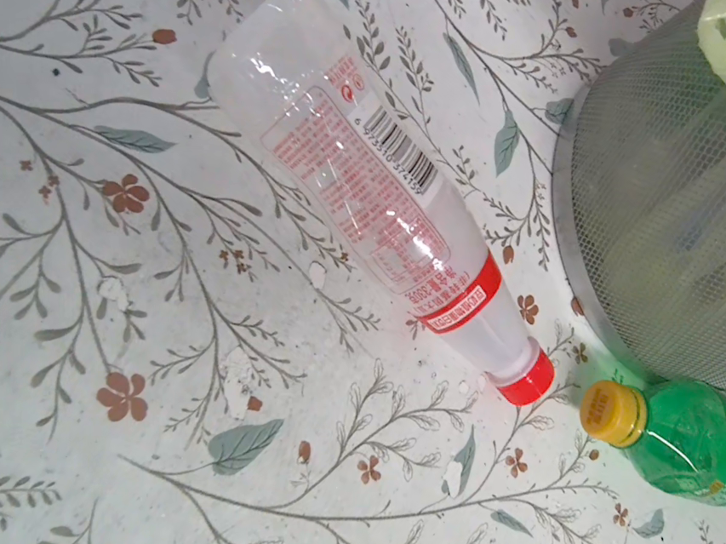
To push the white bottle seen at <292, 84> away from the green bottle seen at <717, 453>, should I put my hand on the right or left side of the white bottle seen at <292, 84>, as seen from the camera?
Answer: right
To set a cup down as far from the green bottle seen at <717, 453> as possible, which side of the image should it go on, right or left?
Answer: left
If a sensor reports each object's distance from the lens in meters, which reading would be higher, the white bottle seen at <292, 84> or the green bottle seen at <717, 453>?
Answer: the green bottle
